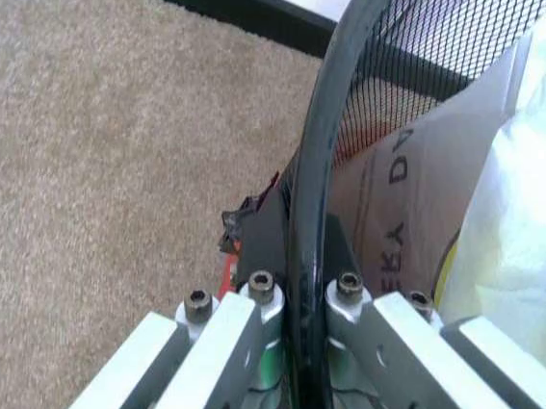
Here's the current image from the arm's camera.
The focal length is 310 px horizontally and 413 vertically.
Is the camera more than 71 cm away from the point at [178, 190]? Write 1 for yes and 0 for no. 0
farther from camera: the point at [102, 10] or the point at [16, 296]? The point at [102, 10]
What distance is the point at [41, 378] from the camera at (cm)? ~26.8 cm
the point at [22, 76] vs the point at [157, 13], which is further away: The point at [157, 13]
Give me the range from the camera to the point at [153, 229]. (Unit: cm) ~32.5 cm
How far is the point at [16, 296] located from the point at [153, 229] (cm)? ~12.7 cm
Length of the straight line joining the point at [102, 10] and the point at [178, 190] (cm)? ~17.3 cm
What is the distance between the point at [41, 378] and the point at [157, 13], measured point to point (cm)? ~30.9 cm
